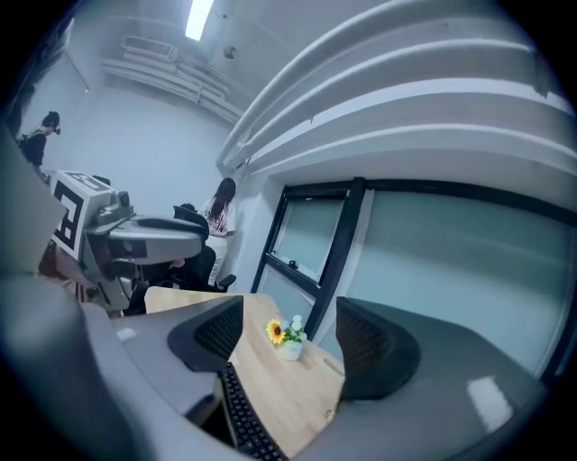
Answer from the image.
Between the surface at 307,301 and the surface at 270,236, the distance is 0.8 m.
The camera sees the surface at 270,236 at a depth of 1.6 m.
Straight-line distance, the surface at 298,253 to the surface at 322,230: 0.3 m.
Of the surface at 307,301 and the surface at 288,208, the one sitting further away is the surface at 288,208.
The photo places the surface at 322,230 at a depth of 1.1 m.
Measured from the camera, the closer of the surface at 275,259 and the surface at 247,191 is the surface at 275,259.
